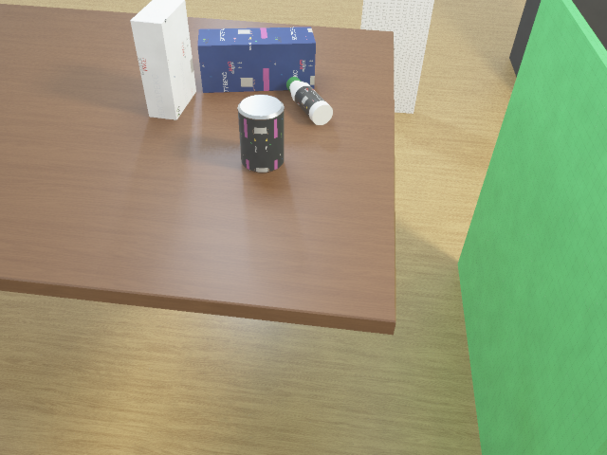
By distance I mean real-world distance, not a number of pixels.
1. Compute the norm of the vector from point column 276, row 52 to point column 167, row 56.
approx. 226 mm
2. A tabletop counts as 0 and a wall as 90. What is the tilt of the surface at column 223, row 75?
approx. 90°
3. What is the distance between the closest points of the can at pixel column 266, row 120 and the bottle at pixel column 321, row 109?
approx. 106 mm
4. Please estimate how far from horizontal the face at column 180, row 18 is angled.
approx. 90°
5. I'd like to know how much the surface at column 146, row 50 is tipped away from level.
approx. 90°
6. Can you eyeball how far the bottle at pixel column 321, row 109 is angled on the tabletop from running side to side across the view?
approx. 64°
